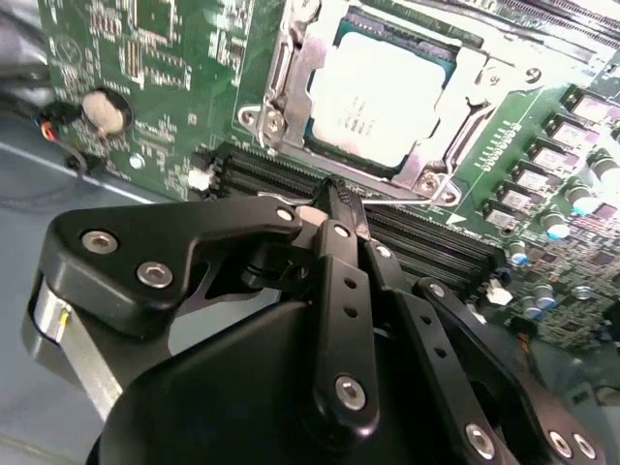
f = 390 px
Input: Can you tell how far the point at (107, 340) is from the camera in millimeters?
Output: Depth: 69 millimeters.
Input: what depth is the cpu at
Answer in millimeters.
Output: 142 millimeters, roughly.
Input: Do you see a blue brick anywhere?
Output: Nope.
